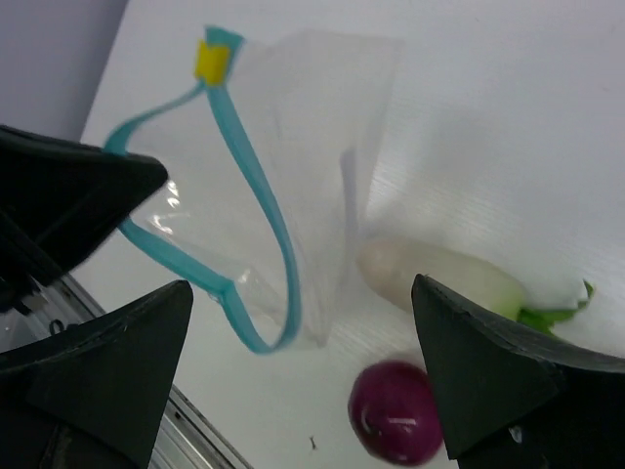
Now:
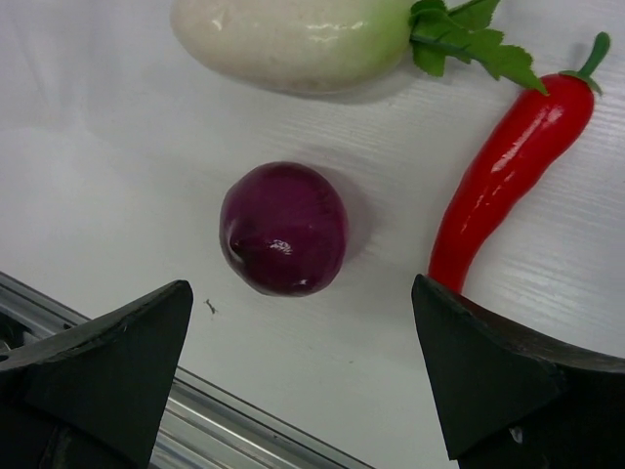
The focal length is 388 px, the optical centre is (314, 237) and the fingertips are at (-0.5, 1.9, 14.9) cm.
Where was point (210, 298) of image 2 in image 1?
[314, 436]
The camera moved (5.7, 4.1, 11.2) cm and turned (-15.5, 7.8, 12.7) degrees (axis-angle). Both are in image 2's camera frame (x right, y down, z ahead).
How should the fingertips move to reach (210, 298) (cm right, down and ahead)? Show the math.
In image 1: (314, 436)
Lens distortion: small
Corrected for the turn = (314, 436) rotated by (15.5, -7.8, -12.7) degrees = (292, 319)
Disparity in x = 292 - 210 = 82 px
Pixels from centre = 292 - 314 = -22 px
Depth = (focal length * move right - pixels from centre * move ahead) / disparity = (388 * 5.7 - (-22) * 11.2) / 82 = (2211.6 - (-246.4)) / 82 = 2458 / 82 = 30.0 cm
Right of the camera = (x - centre x) * depth / focal length = (210 - 314) * 30.0 / 388 = -8.0 cm
Down from the camera = (y - centre y) * depth / focal length = (298 - 237) * 30.0 / 388 = 4.7 cm
From the fingertips = (right, down, depth) - fingertips = (-8.0, 4.7, 30.0) - (-0.5, 1.9, 14.9) = (-7.5, 2.8, 15.1) cm
Is that point where the fingertips would close? no
